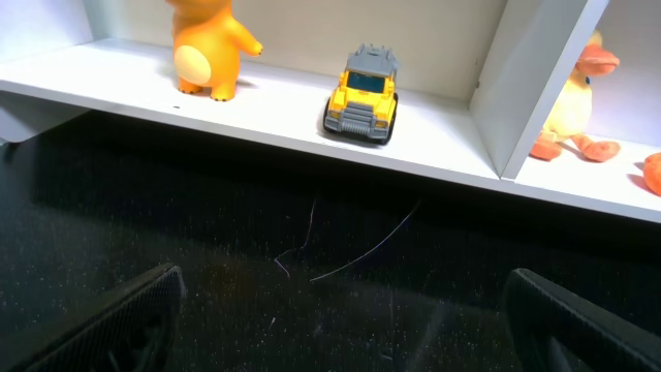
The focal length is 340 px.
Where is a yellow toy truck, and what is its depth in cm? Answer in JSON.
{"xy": [363, 93], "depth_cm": 28.5}
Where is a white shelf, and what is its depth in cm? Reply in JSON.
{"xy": [268, 130], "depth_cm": 30.5}
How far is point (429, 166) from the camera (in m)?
0.290
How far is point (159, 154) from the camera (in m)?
0.428
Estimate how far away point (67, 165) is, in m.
0.387
